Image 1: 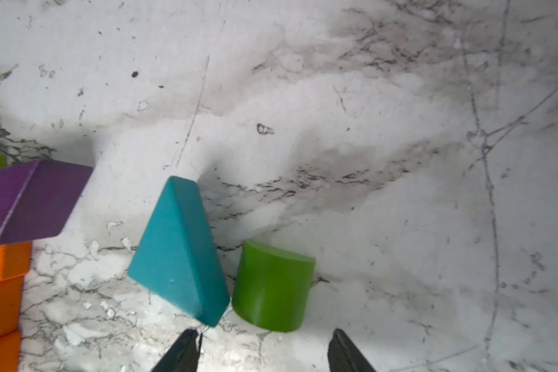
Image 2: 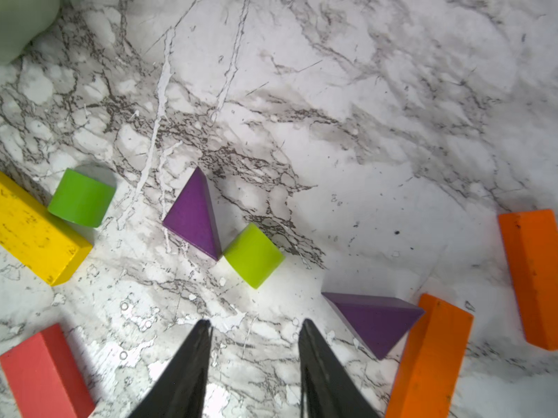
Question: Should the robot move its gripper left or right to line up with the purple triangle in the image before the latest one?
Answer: Left.

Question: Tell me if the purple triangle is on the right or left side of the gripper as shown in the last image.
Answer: Right.

